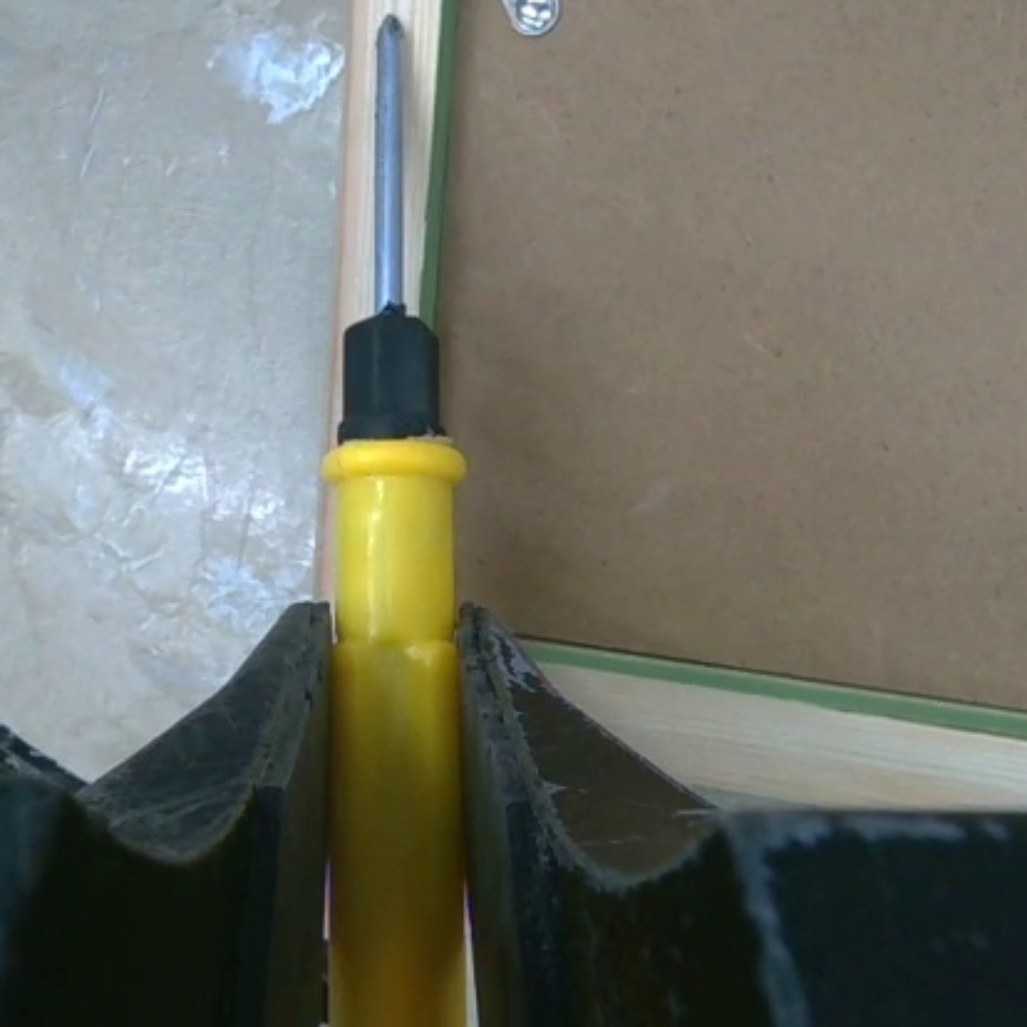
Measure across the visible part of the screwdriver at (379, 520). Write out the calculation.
True size ~ 1.4 cm
Endpoints: (333, 520), (450, 520)
Size in the image = 450 - 333 = 117 px
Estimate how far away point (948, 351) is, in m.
0.15
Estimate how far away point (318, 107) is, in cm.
18.6
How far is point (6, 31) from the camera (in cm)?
20.3
